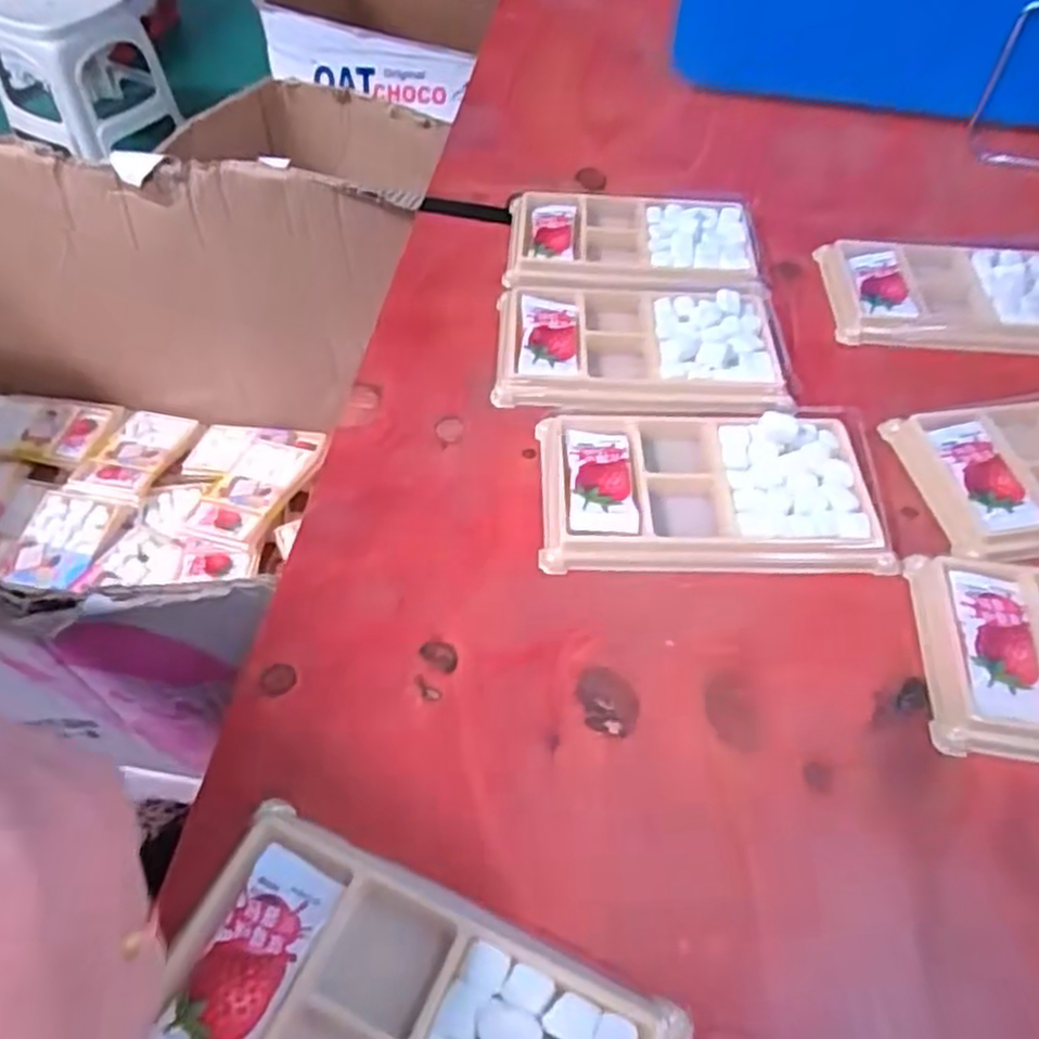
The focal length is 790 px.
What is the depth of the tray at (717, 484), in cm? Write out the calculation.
Endpoints: (542, 493), (871, 493)
True size ≈ 13.7 cm
Size in the image = 871 - 542 = 329 px
Distance = focal length × true size / size in the image = 790 × 13.7 / 329 = 32.9 cm
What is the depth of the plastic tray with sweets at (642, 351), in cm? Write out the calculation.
Endpoints: (497, 349), (780, 353)
True size ≈ 13.7 cm
Size in the image = √((780 - 497)² + (353 - 349)²) = 283 px
Distance = focal length × true size / size in the image = 790 × 13.7 / 283 = 38.2 cm
